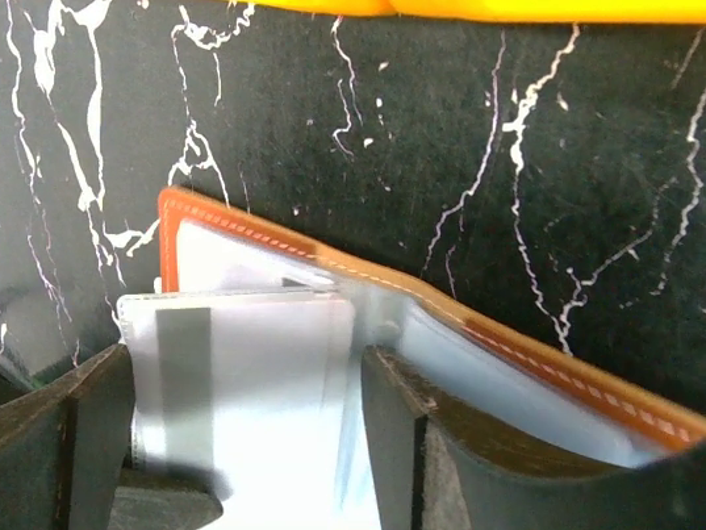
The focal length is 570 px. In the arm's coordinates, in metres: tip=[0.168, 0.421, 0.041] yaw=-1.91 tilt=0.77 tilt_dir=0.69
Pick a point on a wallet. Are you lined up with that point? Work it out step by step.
Wallet: pixel (268, 313)
Where the gripper would land if it went straight down: (245, 357)
Gap right in the image ≈ 0.005 m
Gap up in the image ≈ 0.012 m
Image right, in the arm's axes = (cos(yaw), sin(yaw)) = (cos(-1.91), sin(-1.91)) = (-0.333, -0.943)
Image up, in the arm's axes = (-sin(yaw), cos(yaw)) = (0.943, -0.333)
Move = gap right × image right + gap up × image up = 0.005 × (-0.333, -0.943) + 0.012 × (0.943, -0.333) = (0.010, -0.009) m
Target = tip + move = (0.168, 0.421) + (0.010, -0.009) = (0.178, 0.412) m
Distance to move = √(0.010² + (-0.009)²) = 0.013 m
Lined up (within 0.02 m)? 0.013 < 0.02, so yes
